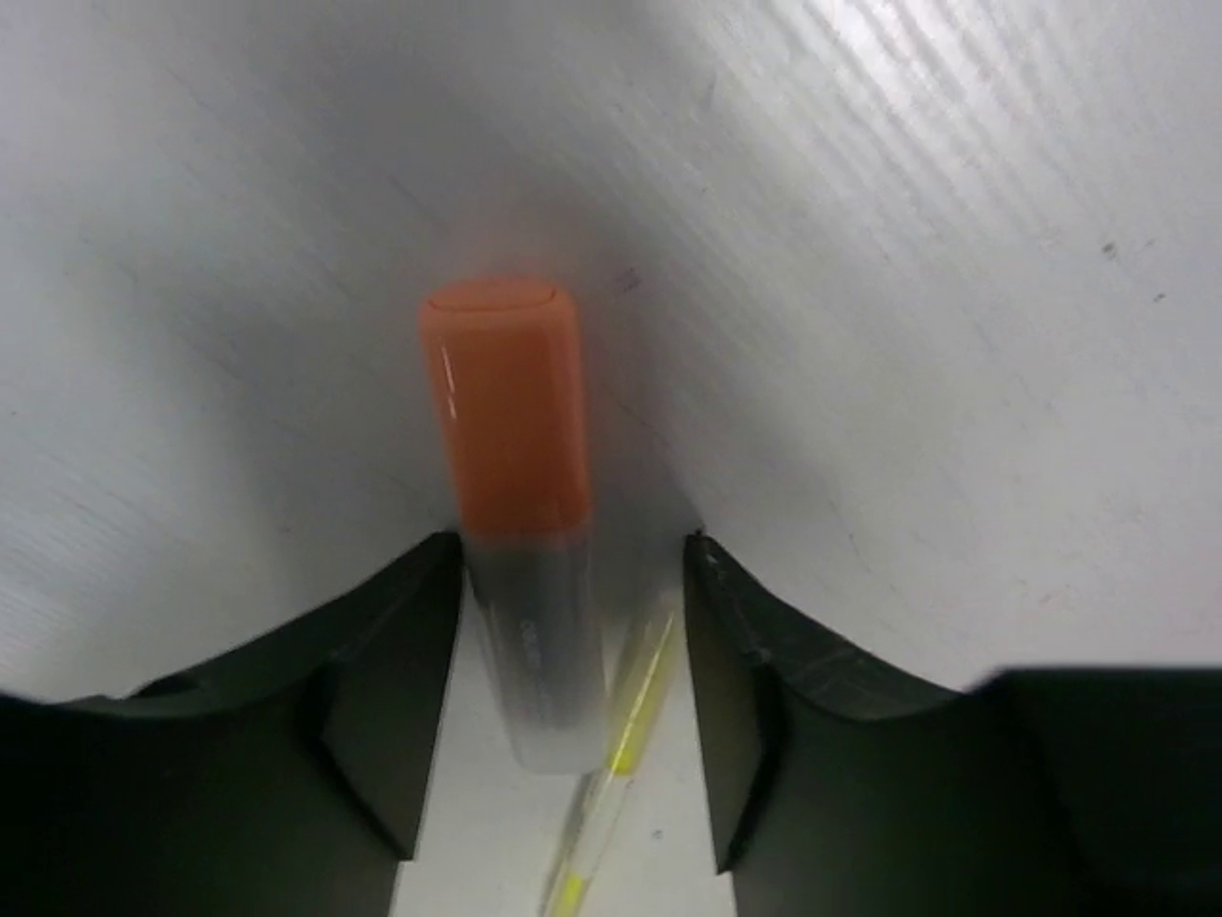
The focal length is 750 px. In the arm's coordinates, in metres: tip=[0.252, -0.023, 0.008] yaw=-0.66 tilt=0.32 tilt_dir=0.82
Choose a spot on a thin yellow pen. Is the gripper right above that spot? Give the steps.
Thin yellow pen: pixel (642, 696)
Going straight down, the gripper lands at: (569, 550)
Offset right in the image ≈ 0.016 m
Offset up in the image ≈ -0.046 m
Image right, in the arm's axes = (cos(yaw), sin(yaw)) = (cos(-0.66), sin(-0.66)) = (0.790, -0.613)
Image up, in the arm's axes = (-sin(yaw), cos(yaw)) = (0.613, 0.790)
Move = offset right × image right + offset up × image up = 0.016 × (0.790, -0.613) + (-0.046) × (0.613, 0.790) = (-0.016, -0.046) m
New position = tip + move = (0.252, -0.023) + (-0.016, -0.046) = (0.236, -0.069) m
Distance to move = √((-0.016)² + (-0.046)²) = 0.049 m
Lined up (within 0.02 m)? 0.049 ≥ 0.02, so no
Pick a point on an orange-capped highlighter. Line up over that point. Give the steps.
Orange-capped highlighter: pixel (503, 411)
Going straight down, the gripper lands at: (569, 550)
Offset right in the image ≈ -0.010 m
Offset up in the image ≈ 0.038 m
Image right, in the arm's axes = (cos(yaw), sin(yaw)) = (cos(-0.66), sin(-0.66)) = (0.790, -0.613)
Image up, in the arm's axes = (-sin(yaw), cos(yaw)) = (0.613, 0.790)
Move = offset right × image right + offset up × image up = -0.010 × (0.790, -0.613) + 0.038 × (0.613, 0.790) = (0.015, 0.036) m
New position = tip + move = (0.252, -0.023) + (0.015, 0.036) = (0.267, 0.013) m
Distance to move = √(0.015² + 0.036²) = 0.039 m
Lined up already (within 0.02 m)? 0.039 ≥ 0.02, so no
